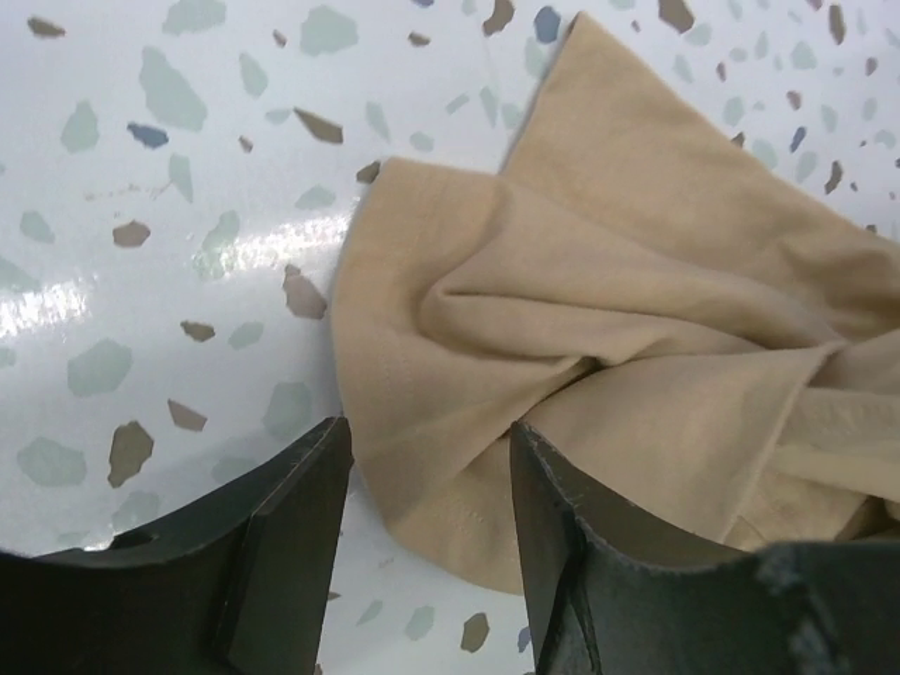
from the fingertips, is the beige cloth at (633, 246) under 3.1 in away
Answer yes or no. No
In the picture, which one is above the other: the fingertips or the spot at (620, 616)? The fingertips
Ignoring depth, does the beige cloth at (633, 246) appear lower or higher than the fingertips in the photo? Higher
